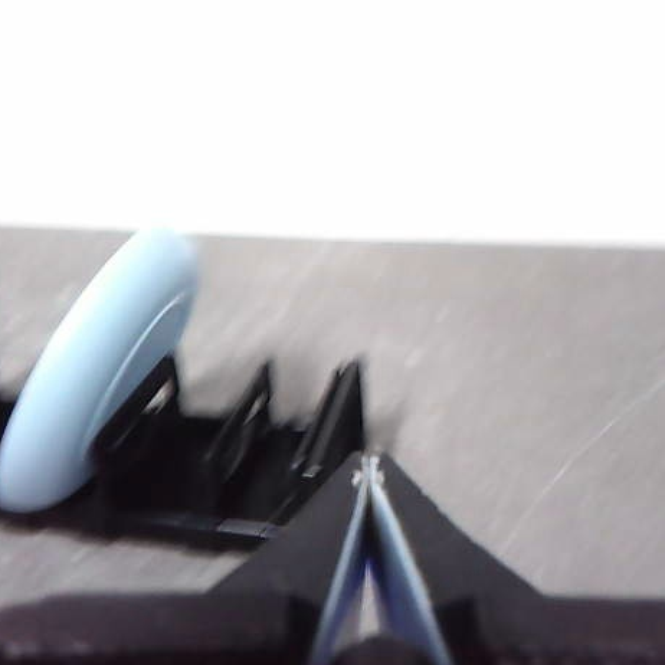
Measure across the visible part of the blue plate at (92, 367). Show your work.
Physical size ≈ 18.3 cm
Edges: (8, 509), (187, 240)
Size in pixels = sqrt((187 - 8)^2 + (509 - 240)^2) = 323 px
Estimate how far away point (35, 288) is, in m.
0.73
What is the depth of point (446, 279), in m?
0.71
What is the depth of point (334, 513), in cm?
10.0
